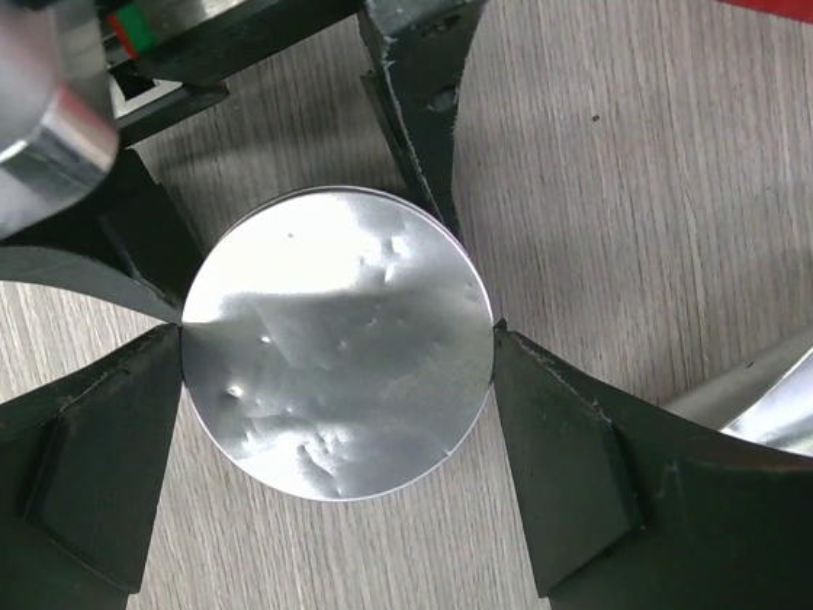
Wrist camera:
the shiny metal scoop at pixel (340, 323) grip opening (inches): 3.1
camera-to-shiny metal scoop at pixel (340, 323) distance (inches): 5.7
